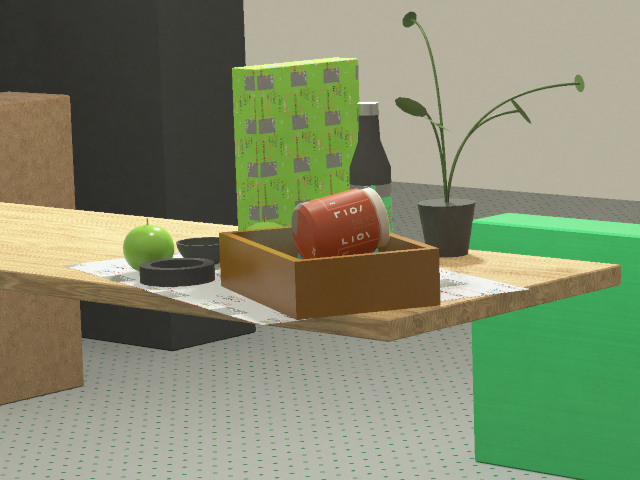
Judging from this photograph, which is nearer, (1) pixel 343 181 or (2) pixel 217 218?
(1) pixel 343 181

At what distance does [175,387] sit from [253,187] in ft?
7.265

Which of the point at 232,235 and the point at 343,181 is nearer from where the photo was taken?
the point at 232,235

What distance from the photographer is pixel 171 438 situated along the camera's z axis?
5.352 m

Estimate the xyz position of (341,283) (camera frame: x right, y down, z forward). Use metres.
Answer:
(0.027, 0.056, 3.261)

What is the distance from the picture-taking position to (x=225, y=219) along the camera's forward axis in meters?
6.403

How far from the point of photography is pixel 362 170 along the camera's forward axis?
11.943 feet

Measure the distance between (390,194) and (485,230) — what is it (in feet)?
4.304

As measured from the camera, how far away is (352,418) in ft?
17.993

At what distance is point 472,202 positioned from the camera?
3.716 meters

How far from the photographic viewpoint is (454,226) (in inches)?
145.46

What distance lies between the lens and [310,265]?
3.243 meters

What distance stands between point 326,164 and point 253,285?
1.428 ft

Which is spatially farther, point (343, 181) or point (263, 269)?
point (343, 181)

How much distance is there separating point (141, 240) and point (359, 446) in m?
1.684

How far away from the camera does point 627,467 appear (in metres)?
4.797

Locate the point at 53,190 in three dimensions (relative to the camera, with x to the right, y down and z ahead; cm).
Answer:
(-60.6, -11.3, 580.0)
